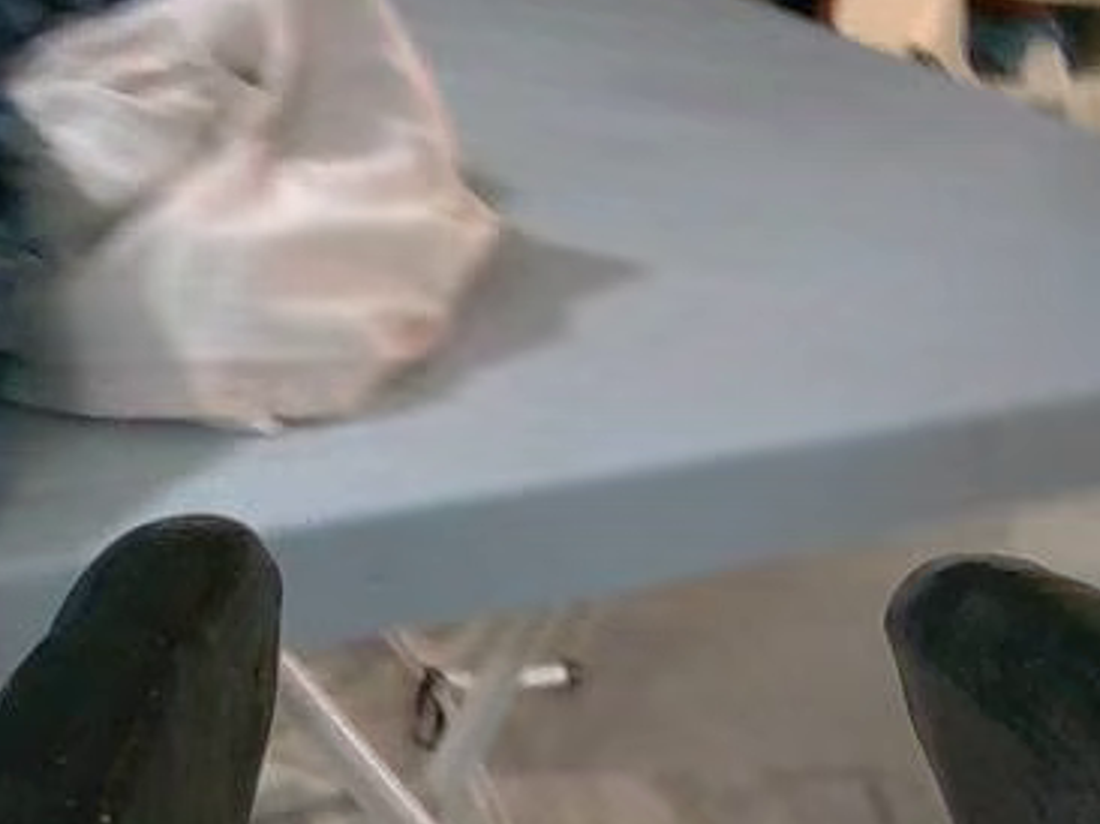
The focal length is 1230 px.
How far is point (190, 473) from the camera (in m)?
0.332
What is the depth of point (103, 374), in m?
0.345
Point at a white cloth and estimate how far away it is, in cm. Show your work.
Pixel: (265, 224)
Endpoints: (27, 174), (453, 165)
Size in the image = √((453 - 27)² + (174 - 165)²) = 426 px
Actual size ≈ 13.4 cm
Depth = focal length · actual size / size in the image = 1230 · 13.4 / 426 = 38.7 cm
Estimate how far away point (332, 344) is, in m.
0.358
